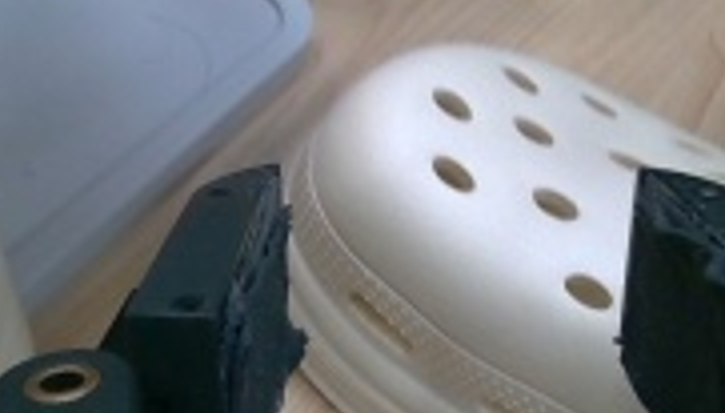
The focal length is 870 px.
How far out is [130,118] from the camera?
23.9 cm

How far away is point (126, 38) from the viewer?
0.835ft

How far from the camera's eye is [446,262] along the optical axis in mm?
175

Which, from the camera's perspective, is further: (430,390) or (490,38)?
(490,38)

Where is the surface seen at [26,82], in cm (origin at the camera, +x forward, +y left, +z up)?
(23.7, 9.1, 3.4)

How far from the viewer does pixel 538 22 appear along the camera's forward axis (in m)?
0.322

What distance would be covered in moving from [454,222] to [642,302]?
78mm

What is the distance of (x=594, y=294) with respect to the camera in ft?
0.567

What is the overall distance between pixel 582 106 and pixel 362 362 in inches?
3.16

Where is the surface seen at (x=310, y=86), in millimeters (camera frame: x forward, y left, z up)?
(275, 16, 38)

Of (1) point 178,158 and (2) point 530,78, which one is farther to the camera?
(1) point 178,158

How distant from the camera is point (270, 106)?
26.6 cm

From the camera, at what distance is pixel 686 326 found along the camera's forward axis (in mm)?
88

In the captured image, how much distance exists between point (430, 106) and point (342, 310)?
0.049 meters

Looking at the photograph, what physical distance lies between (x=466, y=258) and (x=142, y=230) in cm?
9.7

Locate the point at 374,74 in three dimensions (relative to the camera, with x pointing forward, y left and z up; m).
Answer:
(0.196, -0.003, 0.030)

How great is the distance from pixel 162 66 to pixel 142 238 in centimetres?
5.4

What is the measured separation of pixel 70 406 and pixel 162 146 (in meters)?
0.173

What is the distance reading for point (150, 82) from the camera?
0.810 ft

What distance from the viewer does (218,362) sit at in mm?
75

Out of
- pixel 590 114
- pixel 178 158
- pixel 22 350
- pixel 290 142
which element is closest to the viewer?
pixel 22 350

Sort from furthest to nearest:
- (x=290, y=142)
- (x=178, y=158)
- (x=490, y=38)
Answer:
(x=490, y=38) > (x=290, y=142) > (x=178, y=158)
